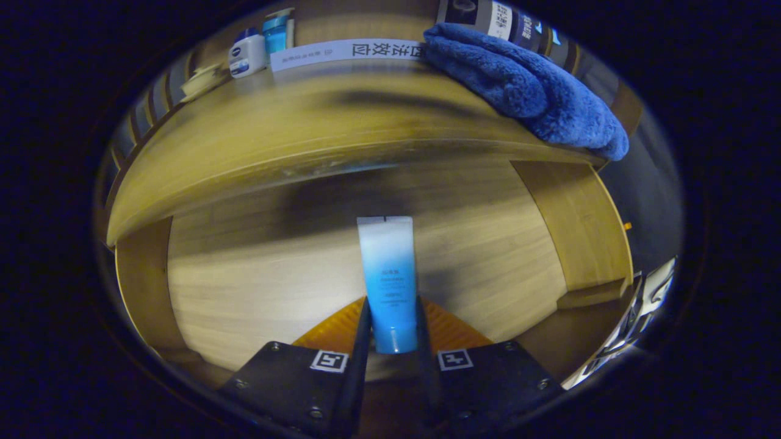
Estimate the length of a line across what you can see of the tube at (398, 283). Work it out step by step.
Physical size ~ 3.6 cm
Edges: (365, 287), (417, 282)
Size in the image = sqrt((417 - 365)**2 + (287 - 282)**2) = 52 px
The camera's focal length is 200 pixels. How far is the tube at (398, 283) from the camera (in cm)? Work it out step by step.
Distance = focal length * physical size / size in the image = 200 * 3.6 / 52 = 13.8 cm
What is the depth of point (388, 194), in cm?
18.2
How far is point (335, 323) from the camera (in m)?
0.102
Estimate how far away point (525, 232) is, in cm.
18.5
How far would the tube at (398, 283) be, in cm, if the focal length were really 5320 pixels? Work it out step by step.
Distance = focal length * physical size / size in the image = 5320 * 3.6 / 52 = 368.3 cm
